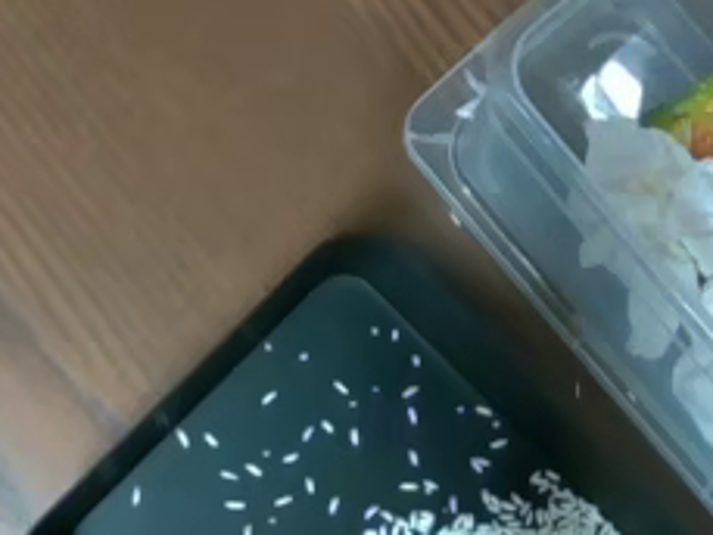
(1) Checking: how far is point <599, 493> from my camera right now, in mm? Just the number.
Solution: 418
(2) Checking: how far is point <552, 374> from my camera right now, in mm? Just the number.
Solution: 424
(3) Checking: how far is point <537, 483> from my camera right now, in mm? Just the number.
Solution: 415
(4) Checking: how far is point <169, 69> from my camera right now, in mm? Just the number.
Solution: 421
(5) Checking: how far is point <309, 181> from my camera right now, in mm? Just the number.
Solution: 422
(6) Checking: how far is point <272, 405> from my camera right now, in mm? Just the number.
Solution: 401
